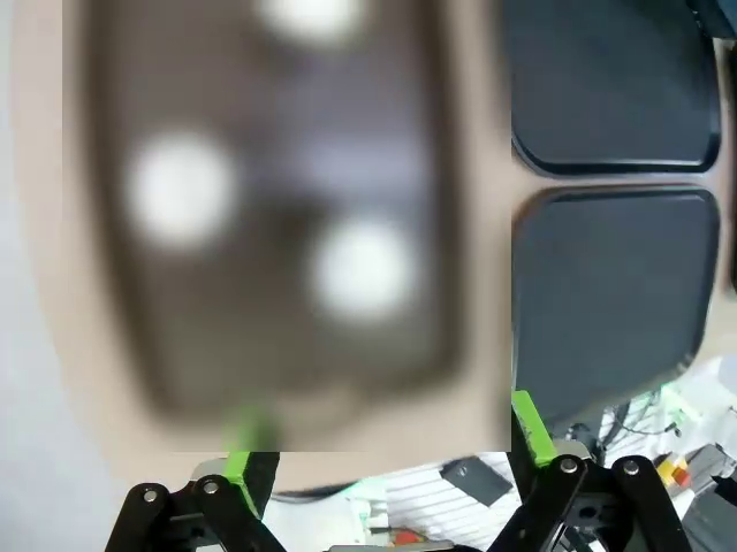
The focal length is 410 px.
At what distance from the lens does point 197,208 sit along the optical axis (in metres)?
0.293

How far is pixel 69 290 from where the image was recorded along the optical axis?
0.950 feet

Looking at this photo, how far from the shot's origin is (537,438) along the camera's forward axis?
106mm

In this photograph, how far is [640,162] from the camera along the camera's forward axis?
35.9 centimetres

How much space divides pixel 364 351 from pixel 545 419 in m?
0.240

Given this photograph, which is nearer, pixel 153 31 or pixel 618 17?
pixel 153 31

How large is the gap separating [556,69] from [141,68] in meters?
0.348

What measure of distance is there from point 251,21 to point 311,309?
0.236 m

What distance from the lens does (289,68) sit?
273 mm

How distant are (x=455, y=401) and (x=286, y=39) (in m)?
0.358

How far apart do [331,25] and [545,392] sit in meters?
0.412

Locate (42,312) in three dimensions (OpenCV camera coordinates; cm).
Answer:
(-30.1, 1.4, 28.9)

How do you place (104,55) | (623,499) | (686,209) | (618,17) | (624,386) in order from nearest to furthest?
(623,499) < (104,55) < (618,17) < (686,209) < (624,386)

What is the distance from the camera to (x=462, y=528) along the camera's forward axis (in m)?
0.703

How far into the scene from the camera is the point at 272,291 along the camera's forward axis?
1.072ft

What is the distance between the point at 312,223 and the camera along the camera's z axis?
0.316 meters

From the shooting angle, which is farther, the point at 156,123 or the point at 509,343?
the point at 509,343

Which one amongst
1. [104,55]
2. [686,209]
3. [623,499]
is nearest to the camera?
[623,499]

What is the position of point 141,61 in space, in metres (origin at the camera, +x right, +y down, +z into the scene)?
(-0.179, -0.179, 0.245)

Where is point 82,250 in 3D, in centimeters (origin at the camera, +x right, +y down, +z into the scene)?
(-24.2, -3.9, 28.2)

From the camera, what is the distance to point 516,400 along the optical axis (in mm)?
126

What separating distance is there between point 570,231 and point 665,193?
14.8cm

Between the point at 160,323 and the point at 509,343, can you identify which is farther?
the point at 509,343
